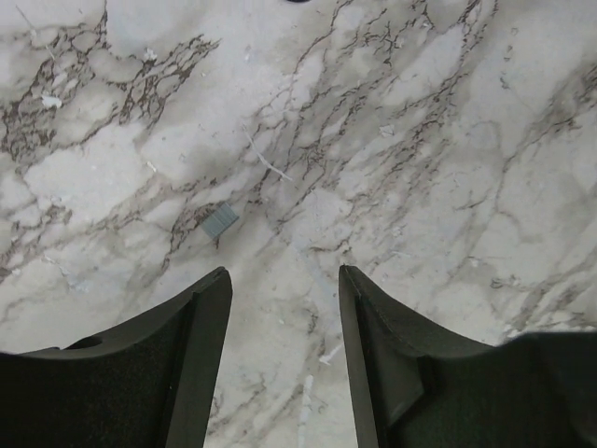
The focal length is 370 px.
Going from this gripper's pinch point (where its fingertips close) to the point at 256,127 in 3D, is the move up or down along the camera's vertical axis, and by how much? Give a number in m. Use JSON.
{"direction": "up", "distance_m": 0.079}

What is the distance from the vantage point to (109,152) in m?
0.197

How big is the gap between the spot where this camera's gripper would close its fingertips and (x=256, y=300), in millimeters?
90

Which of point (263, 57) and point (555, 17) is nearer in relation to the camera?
point (263, 57)

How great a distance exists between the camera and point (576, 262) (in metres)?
0.306

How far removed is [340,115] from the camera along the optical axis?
0.230 metres

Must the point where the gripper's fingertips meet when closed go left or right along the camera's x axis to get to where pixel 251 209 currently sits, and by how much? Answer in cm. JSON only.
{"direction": "left", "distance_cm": 2.4}

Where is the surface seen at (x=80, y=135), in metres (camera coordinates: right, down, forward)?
(-0.117, -0.049, 0.192)

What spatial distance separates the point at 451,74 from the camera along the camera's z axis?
247 mm

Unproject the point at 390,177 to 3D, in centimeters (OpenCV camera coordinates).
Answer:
(5.9, -3.4, 24.6)

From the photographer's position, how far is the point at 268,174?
223 mm

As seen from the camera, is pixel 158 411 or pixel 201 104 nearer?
pixel 158 411

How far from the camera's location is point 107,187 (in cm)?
19.9

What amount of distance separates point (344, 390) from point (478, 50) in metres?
0.256

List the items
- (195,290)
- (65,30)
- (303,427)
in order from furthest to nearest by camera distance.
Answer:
1. (303,427)
2. (65,30)
3. (195,290)

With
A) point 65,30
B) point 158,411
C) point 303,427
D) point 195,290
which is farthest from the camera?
point 303,427

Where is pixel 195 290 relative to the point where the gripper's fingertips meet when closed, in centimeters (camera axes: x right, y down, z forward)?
(-2.6, 0.1, -3.5)

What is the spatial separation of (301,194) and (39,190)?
0.144 m

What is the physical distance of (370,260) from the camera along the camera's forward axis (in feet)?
0.824

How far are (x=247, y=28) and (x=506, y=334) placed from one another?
295 millimetres

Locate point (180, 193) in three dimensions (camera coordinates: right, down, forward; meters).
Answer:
(-0.070, -0.020, 0.210)

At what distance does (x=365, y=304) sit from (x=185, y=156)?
0.150 meters

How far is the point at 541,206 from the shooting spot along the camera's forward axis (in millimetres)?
286

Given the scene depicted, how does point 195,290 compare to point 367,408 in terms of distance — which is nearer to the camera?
point 367,408

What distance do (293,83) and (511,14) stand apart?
0.551 feet

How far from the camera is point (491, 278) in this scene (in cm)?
28.3

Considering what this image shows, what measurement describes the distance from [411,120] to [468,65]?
5.8cm
